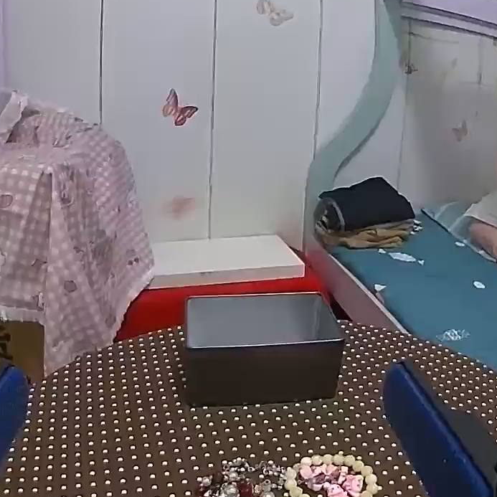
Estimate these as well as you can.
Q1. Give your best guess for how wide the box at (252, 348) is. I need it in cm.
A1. 14.1 cm

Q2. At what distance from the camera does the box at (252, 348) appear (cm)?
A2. 37.5 cm.

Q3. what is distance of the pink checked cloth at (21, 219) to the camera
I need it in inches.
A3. The depth is 32.2 in.

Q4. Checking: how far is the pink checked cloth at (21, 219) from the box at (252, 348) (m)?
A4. Estimated: 0.616 m.

